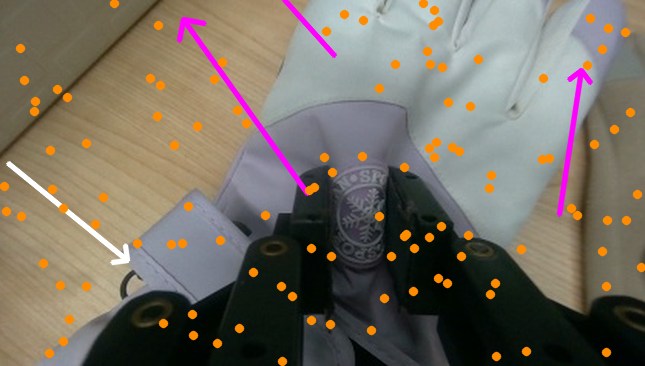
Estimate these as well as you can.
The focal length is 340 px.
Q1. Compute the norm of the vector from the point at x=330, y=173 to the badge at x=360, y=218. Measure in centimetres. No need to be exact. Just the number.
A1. 2

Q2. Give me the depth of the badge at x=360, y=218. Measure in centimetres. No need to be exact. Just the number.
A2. 10

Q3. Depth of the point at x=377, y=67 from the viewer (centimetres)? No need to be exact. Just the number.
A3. 12

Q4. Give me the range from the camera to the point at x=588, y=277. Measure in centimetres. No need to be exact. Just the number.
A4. 15

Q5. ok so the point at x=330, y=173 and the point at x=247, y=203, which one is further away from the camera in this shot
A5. point at x=247, y=203

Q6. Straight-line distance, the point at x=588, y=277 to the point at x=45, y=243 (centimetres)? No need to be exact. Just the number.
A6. 26

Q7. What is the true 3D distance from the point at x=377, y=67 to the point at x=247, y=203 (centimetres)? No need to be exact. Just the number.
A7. 7

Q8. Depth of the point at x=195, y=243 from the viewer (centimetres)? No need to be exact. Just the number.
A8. 9

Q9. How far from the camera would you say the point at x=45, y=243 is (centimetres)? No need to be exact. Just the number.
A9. 17

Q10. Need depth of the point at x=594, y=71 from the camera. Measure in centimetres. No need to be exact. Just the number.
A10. 15

